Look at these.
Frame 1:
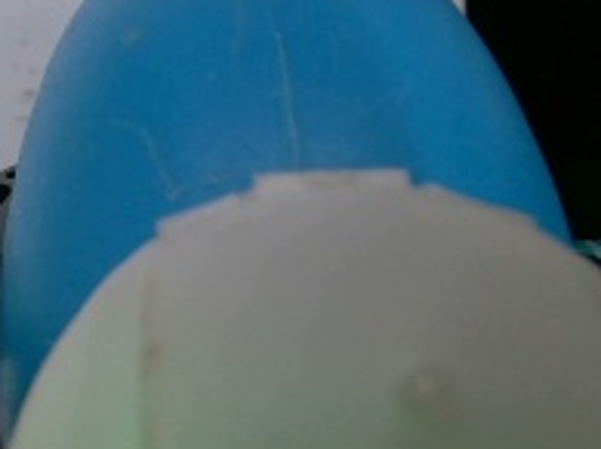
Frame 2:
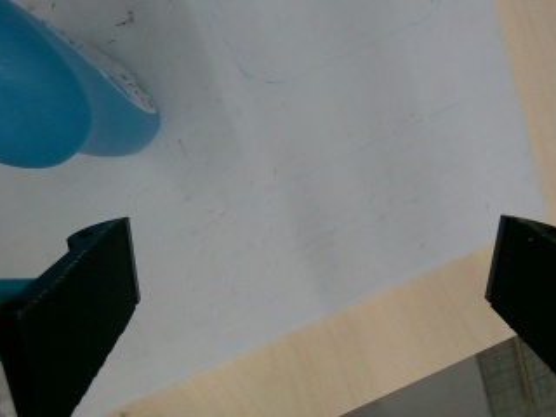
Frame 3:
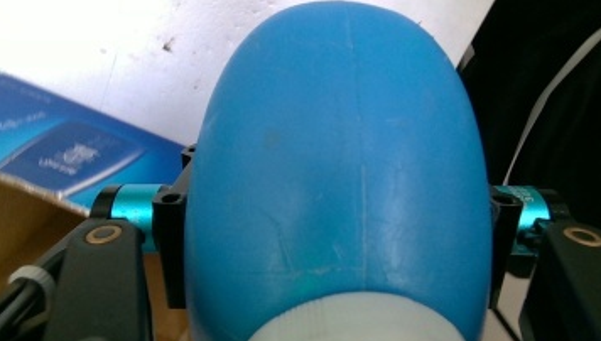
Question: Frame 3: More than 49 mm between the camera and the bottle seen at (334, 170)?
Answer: yes

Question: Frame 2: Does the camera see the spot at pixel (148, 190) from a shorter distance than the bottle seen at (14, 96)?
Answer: no

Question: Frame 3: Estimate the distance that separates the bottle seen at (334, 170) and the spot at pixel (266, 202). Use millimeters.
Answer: In the real scene, the bottle seen at (334, 170) and the spot at pixel (266, 202) are separated by 13 mm, point to point.

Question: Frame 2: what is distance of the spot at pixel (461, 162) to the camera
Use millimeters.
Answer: The spot at pixel (461, 162) sits 318 mm from the camera.

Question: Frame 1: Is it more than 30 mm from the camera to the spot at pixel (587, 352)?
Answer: yes

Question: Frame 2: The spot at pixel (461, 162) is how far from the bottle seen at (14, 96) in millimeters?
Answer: In the real scene, the bottle seen at (14, 96) and the spot at pixel (461, 162) are separated by 310 mm, point to point.

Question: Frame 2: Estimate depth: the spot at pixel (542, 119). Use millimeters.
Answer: The spot at pixel (542, 119) is at a depth of 334 mm.

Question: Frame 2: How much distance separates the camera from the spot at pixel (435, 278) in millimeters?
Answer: The camera is separated from the spot at pixel (435, 278) by 353 mm.

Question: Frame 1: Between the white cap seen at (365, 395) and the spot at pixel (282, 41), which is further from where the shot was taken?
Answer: Depth comparison of the spot at pixel (282, 41) and the white cap seen at (365, 395): the farther is the spot at pixel (282, 41).

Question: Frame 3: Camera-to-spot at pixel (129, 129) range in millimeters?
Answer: The distance from the camera to the spot at pixel (129, 129) is 337 mm.

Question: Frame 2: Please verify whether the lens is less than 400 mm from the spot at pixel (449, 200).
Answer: yes

